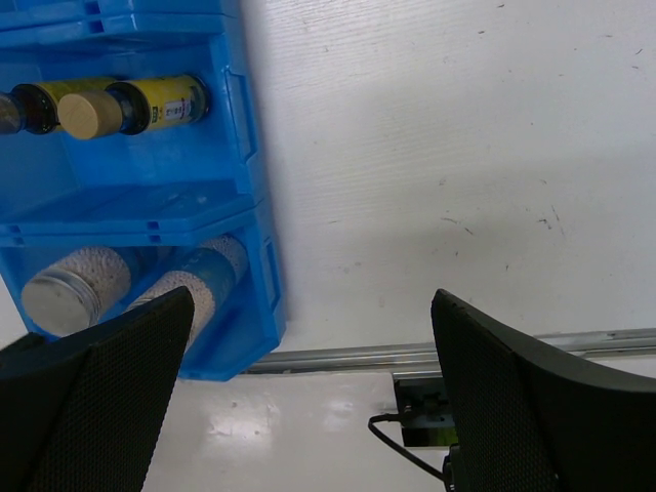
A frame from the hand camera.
is the glossy yellow label @ (x=176, y=99) left of the jaws
Write 1 for yes and 0 for no. Answer: 1
is the white-lidded jar @ (x=69, y=294) left of the jaws
Write 1 for yes and 0 for no. Answer: 1
is the blue three-compartment bin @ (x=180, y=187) left of the jaws
Write 1 for yes and 0 for no. Answer: 1
is the bottle @ (x=133, y=107) left of the jaws
Write 1 for yes and 0 for no. Answer: 1
How much further along its pointing direction must the tool tip go to reach the level of the bottle @ (x=133, y=107)? (Unit: inches) Tell me briefly. Answer: 7.0 inches.
For this image, determine the depth of the blue three-compartment bin. (Unit: inches) Tell me briefly. Answer: Approximately 15.9 inches.
Work out how far the glossy yellow label @ (x=176, y=99) is from the camera's viewpoint. (Unit: inches) Tell me briefly. Answer: 12.6 inches, roughly.
